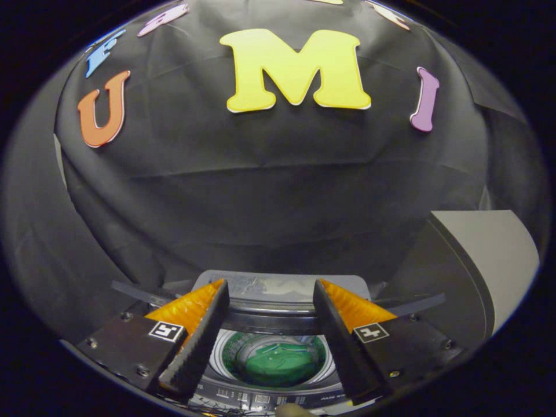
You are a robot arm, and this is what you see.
(1) What's the camera depth reading for the spot at pixel <220, 195>?
Solution: Around 54.3cm
(2) Which is at a greater distance from the camera, the spot at pixel <414, 188> or the spot at pixel <145, 134>?
Solution: The spot at pixel <414, 188>
(3) Let me know whether the spot at pixel <229, 144> is farther from the camera than 20cm. Yes or no?
Solution: Yes
(4) What's the camera depth reading for the spot at pixel <425, 231>?
Solution: Around 21.8cm
(5) For the spot at pixel <248, 238> and the spot at pixel <298, 112>, which is farther from the camera?
Solution: The spot at pixel <248, 238>
